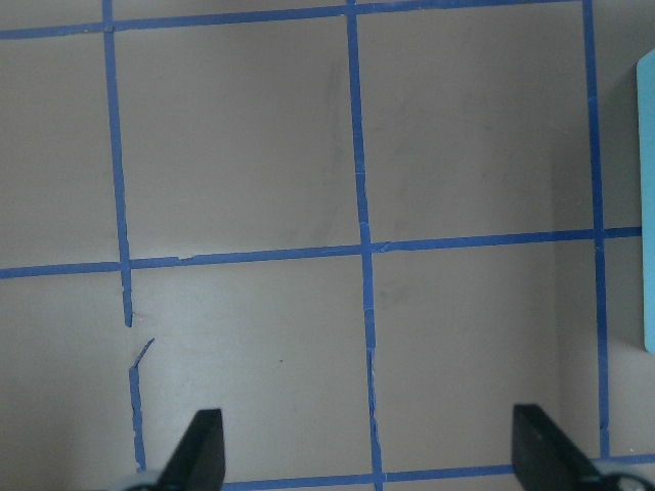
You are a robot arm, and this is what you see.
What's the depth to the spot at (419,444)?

~495 mm

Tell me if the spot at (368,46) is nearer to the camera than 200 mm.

no

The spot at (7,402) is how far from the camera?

~495 mm

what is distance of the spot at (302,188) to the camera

~483 mm

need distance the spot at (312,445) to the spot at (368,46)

~411 mm

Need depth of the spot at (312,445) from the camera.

~495 mm

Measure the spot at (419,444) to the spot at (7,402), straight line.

~432 mm

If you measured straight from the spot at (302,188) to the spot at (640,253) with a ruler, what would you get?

~351 mm

